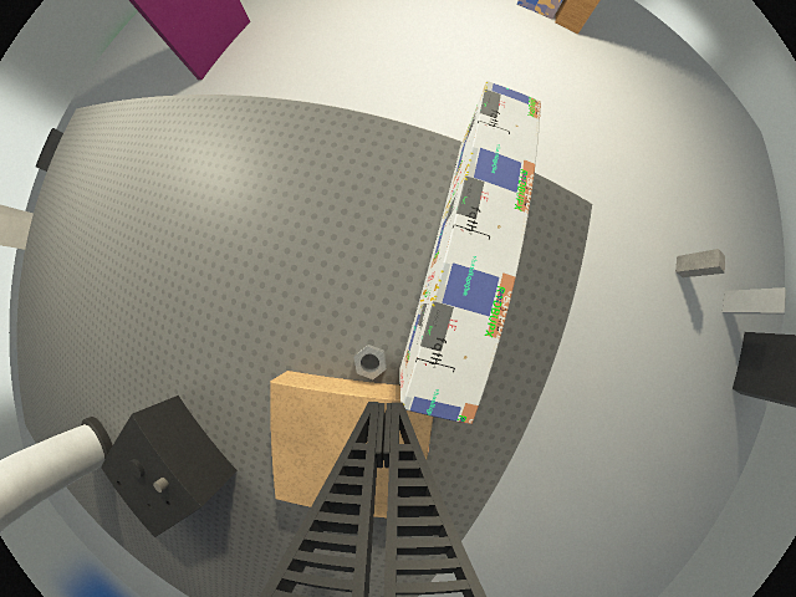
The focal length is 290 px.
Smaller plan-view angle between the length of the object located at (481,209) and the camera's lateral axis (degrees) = 74°
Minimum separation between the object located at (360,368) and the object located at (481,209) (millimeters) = 12 millimetres
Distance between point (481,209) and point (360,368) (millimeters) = 162 millimetres
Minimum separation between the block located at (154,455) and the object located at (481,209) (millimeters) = 226 millimetres
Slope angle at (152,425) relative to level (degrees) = 90°
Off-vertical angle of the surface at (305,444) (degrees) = 90°
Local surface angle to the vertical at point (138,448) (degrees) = 90°
